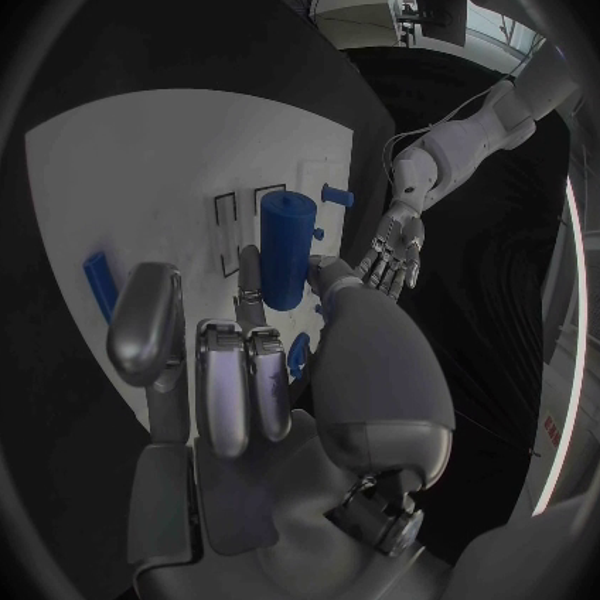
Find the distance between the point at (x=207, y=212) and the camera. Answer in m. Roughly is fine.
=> 0.13 m
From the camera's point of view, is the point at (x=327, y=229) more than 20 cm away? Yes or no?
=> yes
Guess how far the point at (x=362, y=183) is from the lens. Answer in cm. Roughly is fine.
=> 38 cm
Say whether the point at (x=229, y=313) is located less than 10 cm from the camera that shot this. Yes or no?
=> no
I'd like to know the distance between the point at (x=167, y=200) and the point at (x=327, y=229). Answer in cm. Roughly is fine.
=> 24 cm
